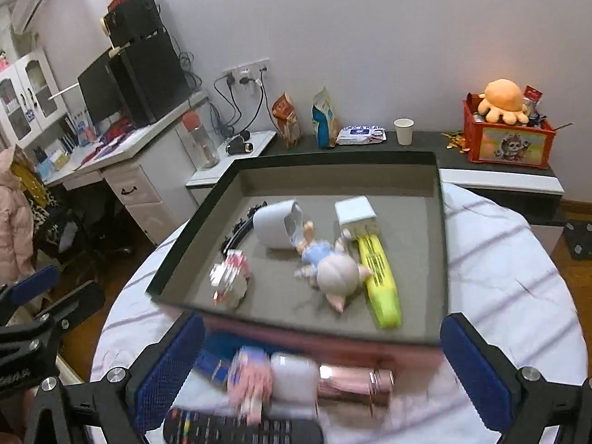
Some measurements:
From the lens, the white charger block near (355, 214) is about 29.4 centimetres away.
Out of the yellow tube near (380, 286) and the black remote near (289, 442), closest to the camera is the black remote.
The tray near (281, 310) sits 26.9 centimetres from the camera.
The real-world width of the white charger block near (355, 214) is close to 3.8 centimetres.
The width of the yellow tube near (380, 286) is 2.6 centimetres.
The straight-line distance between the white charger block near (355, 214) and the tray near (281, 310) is 12.5 centimetres.
